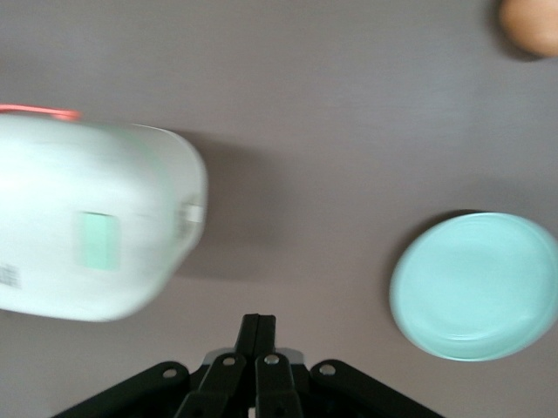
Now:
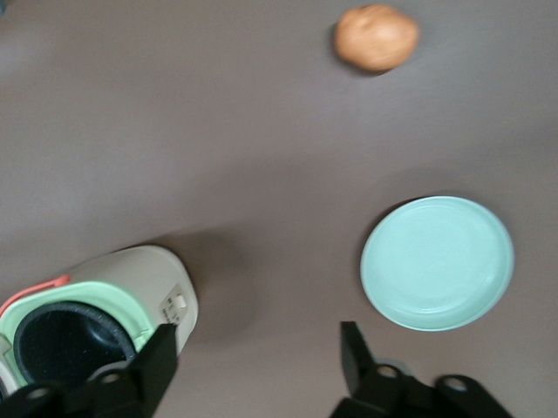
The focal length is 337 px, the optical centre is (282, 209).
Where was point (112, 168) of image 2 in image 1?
[170, 23]
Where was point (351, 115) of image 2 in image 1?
[471, 90]
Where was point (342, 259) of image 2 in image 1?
[382, 242]
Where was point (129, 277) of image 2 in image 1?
[159, 151]
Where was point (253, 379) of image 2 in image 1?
[219, 336]
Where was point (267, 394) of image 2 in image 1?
hidden
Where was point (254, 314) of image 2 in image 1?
[256, 266]
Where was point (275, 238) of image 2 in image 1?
[323, 190]
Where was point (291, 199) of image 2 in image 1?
[361, 154]
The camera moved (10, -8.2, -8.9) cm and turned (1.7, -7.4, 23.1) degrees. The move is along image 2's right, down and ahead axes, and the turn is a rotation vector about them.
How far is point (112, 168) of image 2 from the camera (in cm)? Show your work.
In image 1: (170, 23)
Lens distortion: small
Without the rotation = (170, 23) rotated by (-1.7, 7.4, -23.1) degrees = (159, 90)
Shift in y = 90 - 168 = -78 px
Pixels from centre = 90 - 209 = -119 px
Depth = (focal length * move down - pixels from centre * move ahead) / shift = (337 * (-8.2) - (-119) * (-8.9)) / (-78) = (-2763.4 - 1059.1) / (-78) = -3822.5 / (-78) = 49.0 cm
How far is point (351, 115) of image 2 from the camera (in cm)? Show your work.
In image 1: (471, 90)
Lens distortion: small
Without the rotation = (471, 90) rotated by (-1.7, 7.4, -23.1) degrees = (462, 15)
Shift in x = 462 - 351 = 111 px
Pixels from centre = 462 - 282 = 180 px
Depth = (focal length * move right - pixels from centre * move ahead) / shift = (337 * 10 - 180 * (-8.9)) / 111 = (3370 - (-1602)) / 111 = 4972 / 111 = 44.8 cm
